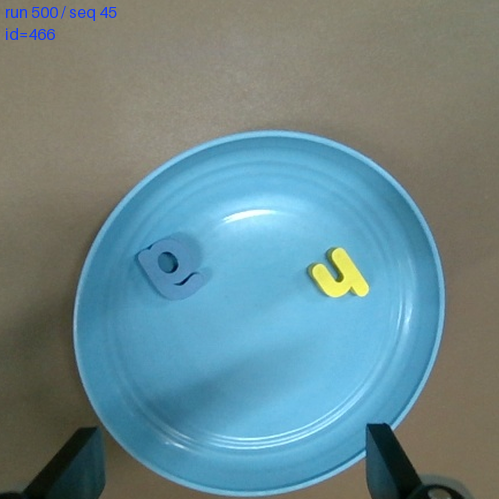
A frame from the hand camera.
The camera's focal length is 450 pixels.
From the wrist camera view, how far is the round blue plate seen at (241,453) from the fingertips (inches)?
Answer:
4.0 in
